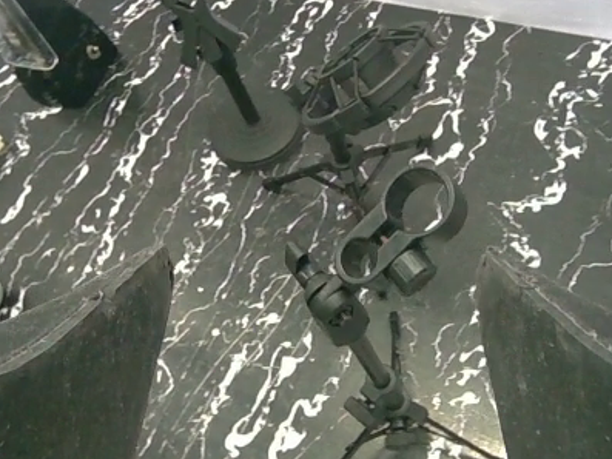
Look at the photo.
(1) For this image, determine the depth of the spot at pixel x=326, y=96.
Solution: 36.7 cm
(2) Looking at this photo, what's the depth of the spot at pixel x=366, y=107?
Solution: 33.3 cm
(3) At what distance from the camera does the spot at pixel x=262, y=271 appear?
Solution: 60.5 cm
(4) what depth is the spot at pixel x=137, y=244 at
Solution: 65.5 cm
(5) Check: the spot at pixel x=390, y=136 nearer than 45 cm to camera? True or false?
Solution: false
